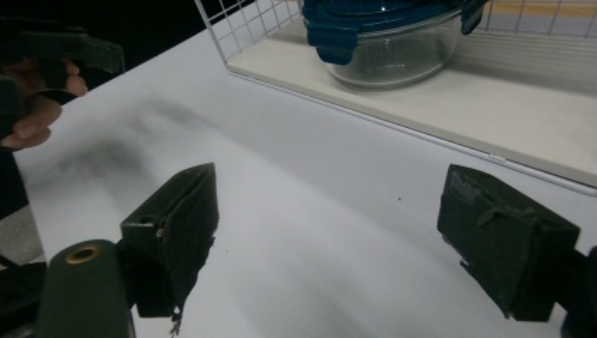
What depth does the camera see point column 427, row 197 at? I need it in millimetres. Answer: 205 millimeters
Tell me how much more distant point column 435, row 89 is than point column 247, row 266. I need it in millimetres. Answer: 59 millimeters
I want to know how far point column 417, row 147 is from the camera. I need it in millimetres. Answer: 240 millimeters
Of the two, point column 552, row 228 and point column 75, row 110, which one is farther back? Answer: point column 75, row 110
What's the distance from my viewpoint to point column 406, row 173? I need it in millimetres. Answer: 224 millimeters
